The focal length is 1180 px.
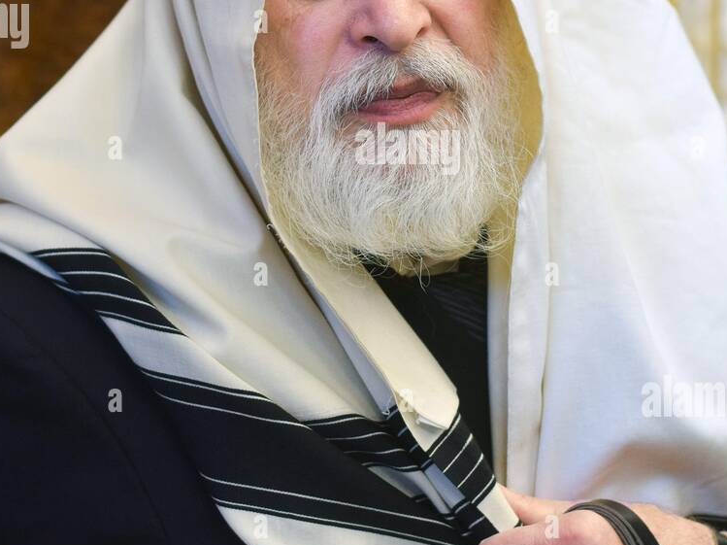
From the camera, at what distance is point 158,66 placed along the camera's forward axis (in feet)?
5.82

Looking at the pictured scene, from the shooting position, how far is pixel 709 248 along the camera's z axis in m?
1.88

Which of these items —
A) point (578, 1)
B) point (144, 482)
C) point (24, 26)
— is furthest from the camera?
point (24, 26)

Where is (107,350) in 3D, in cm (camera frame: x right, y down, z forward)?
(-36, 11, 170)

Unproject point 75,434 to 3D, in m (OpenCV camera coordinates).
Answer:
(-0.39, 0.22, 1.65)

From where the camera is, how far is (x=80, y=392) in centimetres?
166

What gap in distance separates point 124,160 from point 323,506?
59 cm

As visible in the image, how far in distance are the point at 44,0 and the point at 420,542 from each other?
1.77m

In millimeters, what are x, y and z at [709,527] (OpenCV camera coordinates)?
(519, 382, 1776)

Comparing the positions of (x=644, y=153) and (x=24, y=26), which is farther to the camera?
(x=24, y=26)

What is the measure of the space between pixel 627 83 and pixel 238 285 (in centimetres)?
75

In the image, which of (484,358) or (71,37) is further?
(71,37)

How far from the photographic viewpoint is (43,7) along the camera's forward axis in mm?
2831

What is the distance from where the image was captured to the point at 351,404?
5.62 feet

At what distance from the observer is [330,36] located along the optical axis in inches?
68.9

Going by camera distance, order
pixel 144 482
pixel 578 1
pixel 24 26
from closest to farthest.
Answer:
pixel 144 482
pixel 578 1
pixel 24 26

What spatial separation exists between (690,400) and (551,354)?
0.23 meters

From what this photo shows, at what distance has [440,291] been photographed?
1.90 metres

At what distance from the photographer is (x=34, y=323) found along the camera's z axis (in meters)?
1.68

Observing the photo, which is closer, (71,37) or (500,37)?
(500,37)

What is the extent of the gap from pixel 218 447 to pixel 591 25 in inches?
36.8

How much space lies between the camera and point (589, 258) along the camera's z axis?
5.90 ft

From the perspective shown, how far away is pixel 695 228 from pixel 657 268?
0.31 ft
